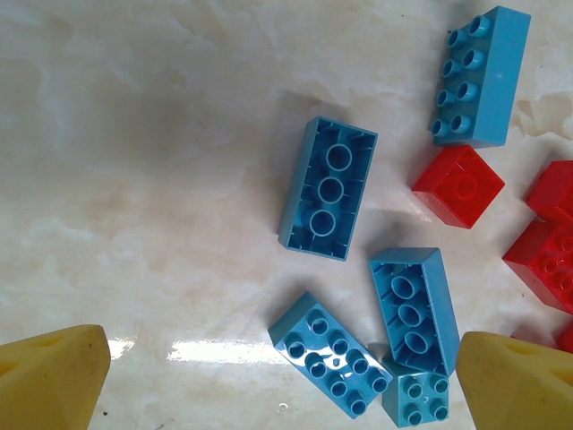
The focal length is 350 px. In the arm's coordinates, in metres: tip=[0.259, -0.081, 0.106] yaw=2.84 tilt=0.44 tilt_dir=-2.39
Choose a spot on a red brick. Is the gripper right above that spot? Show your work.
Red brick: at (458, 185)
Spot straight below the gripper: (242, 269)
Offset right in the image ~ 0.110 m
Offset up in the image ~ 0.045 m
Image right, in the arm's axes = (cos(yaw), sin(yaw)) = (cos(2.84), sin(2.84)) = (-0.955, 0.297)
Image up, in the arm's axes = (-sin(yaw), cos(yaw)) = (-0.297, -0.955)
Move = offset right * image right + offset up * image up = 0.110 * (-0.955, 0.297) + 0.045 * (-0.297, -0.955) = (-0.118, -0.010) m
Goal = tip + move = (0.259, -0.081) + (-0.118, -0.010) = (0.141, -0.091) m
Length of the move = sqrt((-0.118)**2 + (-0.010)**2) = 0.118 m
Lined up (within 0.02 m)? 0.118 >= 0.02, so no
